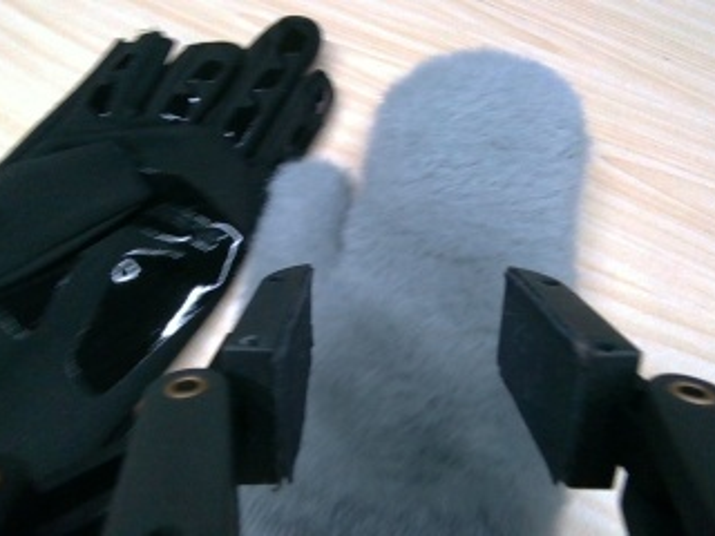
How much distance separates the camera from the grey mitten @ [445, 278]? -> 156 millimetres.
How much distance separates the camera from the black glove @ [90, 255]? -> 154 millimetres.
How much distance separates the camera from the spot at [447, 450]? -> 120 millimetres.
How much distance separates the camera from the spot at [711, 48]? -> 228 millimetres.
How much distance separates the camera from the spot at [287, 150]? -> 181 millimetres.
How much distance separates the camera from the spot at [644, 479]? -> 64 millimetres.
